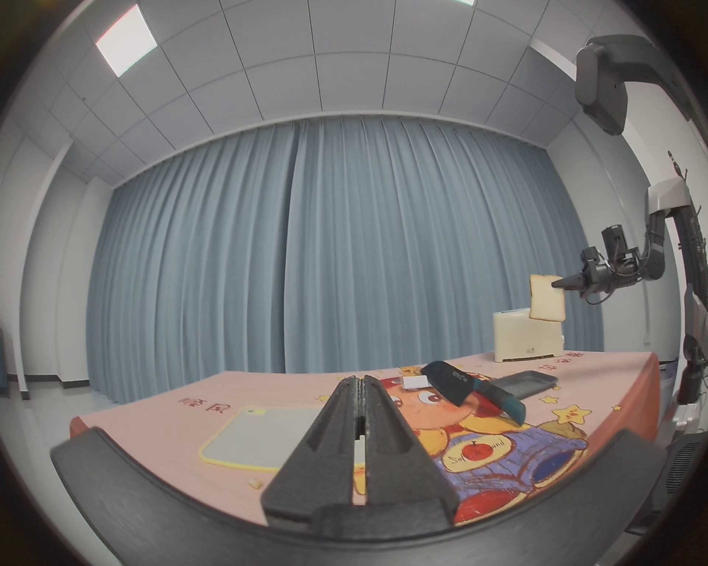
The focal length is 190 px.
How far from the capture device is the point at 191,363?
1054mm

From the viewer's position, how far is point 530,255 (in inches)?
49.37

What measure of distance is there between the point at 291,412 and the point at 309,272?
947 mm

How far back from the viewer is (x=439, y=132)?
60.61 inches

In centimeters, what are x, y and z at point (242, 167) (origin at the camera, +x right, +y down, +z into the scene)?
(-98.8, -100.6, 140.0)

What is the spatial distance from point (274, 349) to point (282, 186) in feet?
3.856

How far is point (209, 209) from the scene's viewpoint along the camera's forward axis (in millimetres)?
1312

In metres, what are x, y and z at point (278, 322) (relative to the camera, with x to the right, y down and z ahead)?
(-0.464, 0.255, 1.124)

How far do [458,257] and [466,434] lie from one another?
4.155 ft

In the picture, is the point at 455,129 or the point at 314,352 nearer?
the point at 314,352

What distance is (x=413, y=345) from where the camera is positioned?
1115 mm

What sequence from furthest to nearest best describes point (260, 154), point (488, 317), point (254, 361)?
point (260, 154) > point (488, 317) > point (254, 361)

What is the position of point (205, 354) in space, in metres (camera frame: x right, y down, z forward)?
(-1.023, 0.508, 1.072)

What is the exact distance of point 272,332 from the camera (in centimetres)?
109.5

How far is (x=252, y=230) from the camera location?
1.241 meters

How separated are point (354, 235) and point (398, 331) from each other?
0.678 m

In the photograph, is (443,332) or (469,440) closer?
(469,440)

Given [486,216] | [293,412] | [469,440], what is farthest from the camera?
[486,216]

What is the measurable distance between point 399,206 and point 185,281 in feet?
5.620

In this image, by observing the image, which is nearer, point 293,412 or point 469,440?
point 469,440

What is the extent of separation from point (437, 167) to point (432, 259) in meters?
0.863

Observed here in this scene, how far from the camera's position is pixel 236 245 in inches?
48.87

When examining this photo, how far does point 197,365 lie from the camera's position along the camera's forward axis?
3.459ft
